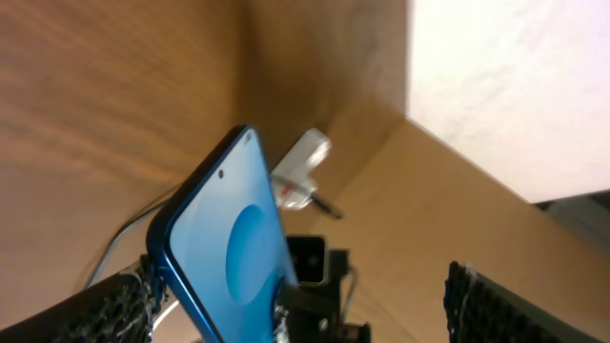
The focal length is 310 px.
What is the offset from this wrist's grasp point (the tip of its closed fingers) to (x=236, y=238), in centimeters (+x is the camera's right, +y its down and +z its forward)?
(-2.8, -0.7, 2.9)

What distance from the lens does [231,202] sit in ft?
0.39

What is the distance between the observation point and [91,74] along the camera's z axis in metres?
0.17

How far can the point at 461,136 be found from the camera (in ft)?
2.22

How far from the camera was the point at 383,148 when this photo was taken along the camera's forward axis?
32.89 inches

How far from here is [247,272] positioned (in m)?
0.14

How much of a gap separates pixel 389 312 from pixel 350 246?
181 mm

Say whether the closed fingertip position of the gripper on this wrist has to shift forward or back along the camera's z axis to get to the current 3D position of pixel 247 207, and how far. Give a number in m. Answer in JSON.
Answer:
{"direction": "forward", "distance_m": 0.037}

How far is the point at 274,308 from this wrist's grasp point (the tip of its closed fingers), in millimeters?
84

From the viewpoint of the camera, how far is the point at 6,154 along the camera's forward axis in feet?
0.56

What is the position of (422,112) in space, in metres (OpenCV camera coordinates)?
(0.270, -0.139, 0.727)

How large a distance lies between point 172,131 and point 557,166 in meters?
0.57

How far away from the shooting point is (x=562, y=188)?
540 mm

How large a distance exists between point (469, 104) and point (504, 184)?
0.31 m

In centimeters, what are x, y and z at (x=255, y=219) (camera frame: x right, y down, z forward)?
(-2.4, 2.2, 14.1)

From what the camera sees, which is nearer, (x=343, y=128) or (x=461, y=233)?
(x=343, y=128)

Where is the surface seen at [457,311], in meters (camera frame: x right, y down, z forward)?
(0.046, 0.043, 0.095)

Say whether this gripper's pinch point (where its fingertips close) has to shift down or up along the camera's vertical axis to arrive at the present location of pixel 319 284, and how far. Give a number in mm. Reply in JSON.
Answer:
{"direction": "down", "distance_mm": 59}

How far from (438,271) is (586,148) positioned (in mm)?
431

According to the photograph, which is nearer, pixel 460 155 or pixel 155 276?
pixel 155 276

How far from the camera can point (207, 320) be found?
107 mm

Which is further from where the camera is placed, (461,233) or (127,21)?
(461,233)

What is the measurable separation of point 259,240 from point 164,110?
14.3cm

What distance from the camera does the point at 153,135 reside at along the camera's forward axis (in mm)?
240

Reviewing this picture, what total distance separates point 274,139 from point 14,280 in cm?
26.7

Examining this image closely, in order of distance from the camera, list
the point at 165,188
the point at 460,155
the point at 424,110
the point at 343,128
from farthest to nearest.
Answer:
the point at 460,155, the point at 424,110, the point at 343,128, the point at 165,188

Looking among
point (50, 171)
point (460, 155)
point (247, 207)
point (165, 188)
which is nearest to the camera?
point (247, 207)
